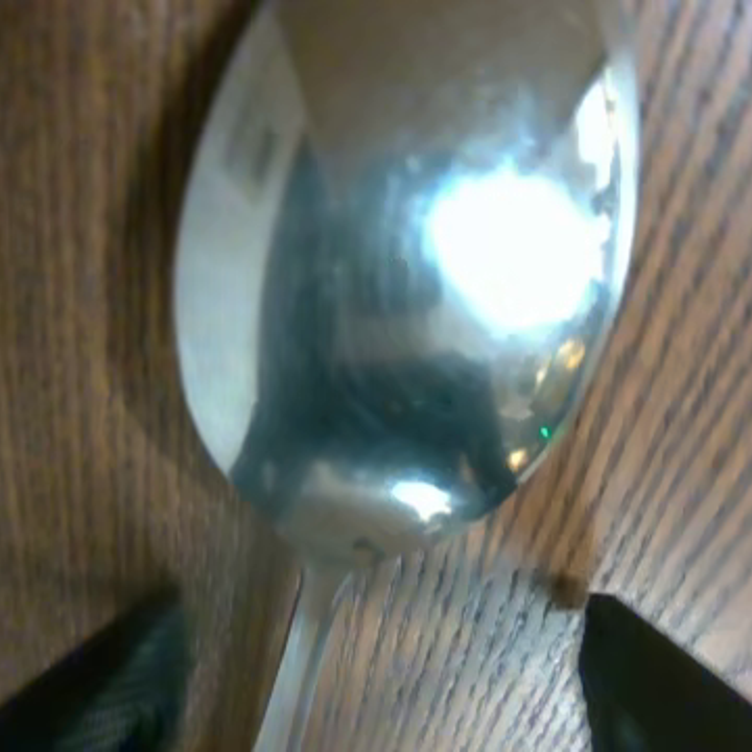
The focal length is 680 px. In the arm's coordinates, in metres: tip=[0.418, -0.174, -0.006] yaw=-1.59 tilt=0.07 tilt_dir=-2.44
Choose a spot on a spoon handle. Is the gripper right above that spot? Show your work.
Spoon handle: pixel (303, 675)
Spot straight below the gripper: (376, 607)
Offset right in the image ≈ -0.011 m
Offset up in the image ≈ -0.014 m
Image right, in the arm's axes = (cos(yaw), sin(yaw)) = (cos(-1.59), sin(-1.59)) = (-0.019, -1.000)
Image up, in the arm's axes = (-sin(yaw), cos(yaw)) = (1.000, -0.019)
Move = offset right × image right + offset up × image up = -0.011 × (-0.019, -1.000) + (-0.014) × (1.000, -0.019) = (-0.014, 0.011) m
New position = tip + move = (0.418, -0.174) + (-0.014, 0.011) = (0.404, -0.163) m
Distance to move = √((-0.014)² + 0.011²) = 0.018 m
Lined up (within 0.02 m)? 0.018 < 0.02, so yes
